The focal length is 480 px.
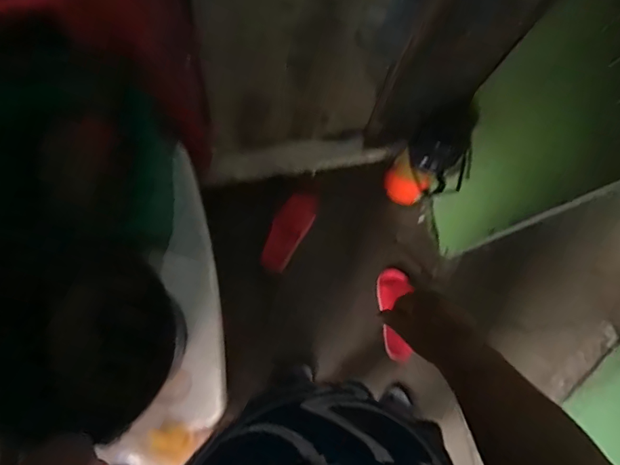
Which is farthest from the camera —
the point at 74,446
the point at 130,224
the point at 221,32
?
the point at 221,32

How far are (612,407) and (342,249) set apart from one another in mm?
744

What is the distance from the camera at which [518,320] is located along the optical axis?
1.521m

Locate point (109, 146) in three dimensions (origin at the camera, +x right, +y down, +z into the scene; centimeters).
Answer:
(-35.9, -15.3, 85.0)

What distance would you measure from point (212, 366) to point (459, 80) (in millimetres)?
807

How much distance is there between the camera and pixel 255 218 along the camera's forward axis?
1480 millimetres

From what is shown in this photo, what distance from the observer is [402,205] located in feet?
4.708

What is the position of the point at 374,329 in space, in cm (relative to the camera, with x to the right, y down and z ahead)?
(18.2, 27.5, 138.7)

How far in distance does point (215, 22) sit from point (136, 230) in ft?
2.817

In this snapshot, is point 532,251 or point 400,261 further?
point 532,251

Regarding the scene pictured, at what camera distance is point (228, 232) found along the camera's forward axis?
1.482 meters

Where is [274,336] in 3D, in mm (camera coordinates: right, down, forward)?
(-106, 307, 1428)

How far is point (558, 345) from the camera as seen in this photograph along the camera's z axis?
4.718 ft

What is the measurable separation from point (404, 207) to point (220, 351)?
71.4 cm

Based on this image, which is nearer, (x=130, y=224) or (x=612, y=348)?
(x=130, y=224)

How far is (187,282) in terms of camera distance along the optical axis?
3.179 ft

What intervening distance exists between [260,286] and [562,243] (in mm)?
960

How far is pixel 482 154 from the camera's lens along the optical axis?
1.161m

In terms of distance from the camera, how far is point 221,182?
148.4cm

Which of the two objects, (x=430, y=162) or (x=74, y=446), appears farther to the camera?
(x=430, y=162)

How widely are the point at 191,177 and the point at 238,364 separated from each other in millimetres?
655

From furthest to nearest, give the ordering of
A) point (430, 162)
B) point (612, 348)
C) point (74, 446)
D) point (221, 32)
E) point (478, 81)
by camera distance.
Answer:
point (221, 32), point (612, 348), point (430, 162), point (478, 81), point (74, 446)

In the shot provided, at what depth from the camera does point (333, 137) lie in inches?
57.39
